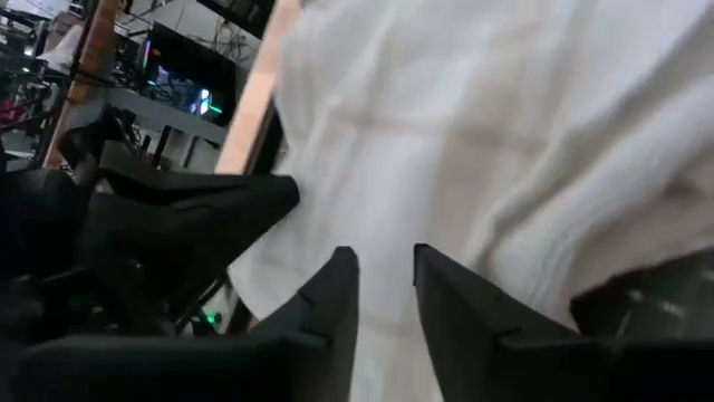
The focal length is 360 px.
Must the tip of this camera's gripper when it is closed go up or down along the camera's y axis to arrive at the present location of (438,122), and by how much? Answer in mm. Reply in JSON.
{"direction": "up", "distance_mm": 49}

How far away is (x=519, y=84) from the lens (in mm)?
128

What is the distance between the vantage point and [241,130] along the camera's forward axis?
0.41 m

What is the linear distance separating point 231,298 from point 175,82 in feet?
6.66

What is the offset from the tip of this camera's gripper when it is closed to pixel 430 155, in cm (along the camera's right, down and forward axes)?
(1.9, -3.6, 3.3)

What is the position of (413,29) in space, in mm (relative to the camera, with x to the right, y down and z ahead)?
(25, -73, 154)

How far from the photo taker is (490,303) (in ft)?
0.22

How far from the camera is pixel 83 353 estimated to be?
3.4 centimetres

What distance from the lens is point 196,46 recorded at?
2.14 meters

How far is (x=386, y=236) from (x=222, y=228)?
6.9 cm

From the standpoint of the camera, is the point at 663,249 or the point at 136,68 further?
the point at 136,68

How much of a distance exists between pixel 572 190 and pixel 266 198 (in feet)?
0.38

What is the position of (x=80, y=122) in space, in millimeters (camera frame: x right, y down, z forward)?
(-130, -36, 169)

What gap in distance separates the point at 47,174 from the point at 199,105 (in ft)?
6.95

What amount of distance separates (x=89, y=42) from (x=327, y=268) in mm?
1600

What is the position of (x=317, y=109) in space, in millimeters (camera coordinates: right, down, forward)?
(-20, -46, 188)

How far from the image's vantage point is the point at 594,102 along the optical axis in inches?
4.23

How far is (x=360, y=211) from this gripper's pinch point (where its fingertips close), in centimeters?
5.5

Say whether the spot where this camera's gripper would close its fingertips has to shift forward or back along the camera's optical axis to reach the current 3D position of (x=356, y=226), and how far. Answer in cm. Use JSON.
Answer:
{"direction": "forward", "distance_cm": 5.2}

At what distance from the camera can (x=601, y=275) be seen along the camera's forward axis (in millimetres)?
105

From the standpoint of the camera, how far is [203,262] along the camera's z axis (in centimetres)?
15.2

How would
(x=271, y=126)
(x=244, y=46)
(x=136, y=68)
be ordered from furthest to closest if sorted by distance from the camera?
1. (x=244, y=46)
2. (x=136, y=68)
3. (x=271, y=126)

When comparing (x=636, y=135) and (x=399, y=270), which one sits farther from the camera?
(x=399, y=270)

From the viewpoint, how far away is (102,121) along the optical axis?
0.18 metres

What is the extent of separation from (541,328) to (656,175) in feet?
0.21

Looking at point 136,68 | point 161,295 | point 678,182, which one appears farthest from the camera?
point 136,68

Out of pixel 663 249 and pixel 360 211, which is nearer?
pixel 663 249
